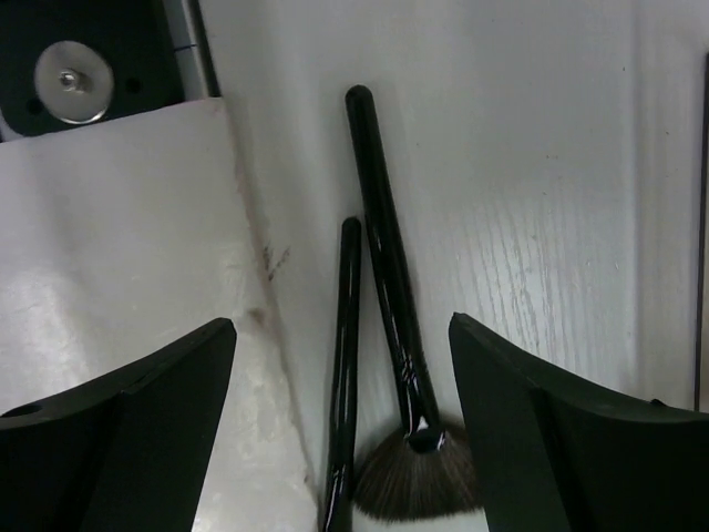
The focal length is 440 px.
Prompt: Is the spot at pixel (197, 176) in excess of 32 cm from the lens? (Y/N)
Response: N

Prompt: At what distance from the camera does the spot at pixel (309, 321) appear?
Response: 18.6 cm

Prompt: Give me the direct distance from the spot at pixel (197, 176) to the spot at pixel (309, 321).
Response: 7.4 cm

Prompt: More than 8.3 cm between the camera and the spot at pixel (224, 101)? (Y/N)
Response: Y

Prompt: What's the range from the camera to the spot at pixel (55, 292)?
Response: 18.6 cm

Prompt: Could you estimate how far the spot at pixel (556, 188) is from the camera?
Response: 17.1 cm

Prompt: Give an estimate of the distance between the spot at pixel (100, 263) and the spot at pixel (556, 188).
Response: 18.9 cm

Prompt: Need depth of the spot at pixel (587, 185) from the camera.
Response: 17.1 cm

